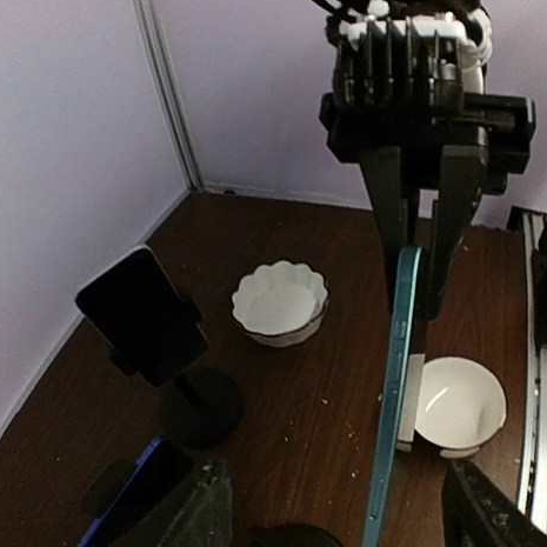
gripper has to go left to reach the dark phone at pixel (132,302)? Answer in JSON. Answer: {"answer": true}
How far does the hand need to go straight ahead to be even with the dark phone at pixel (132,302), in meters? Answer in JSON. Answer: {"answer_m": 0.182}
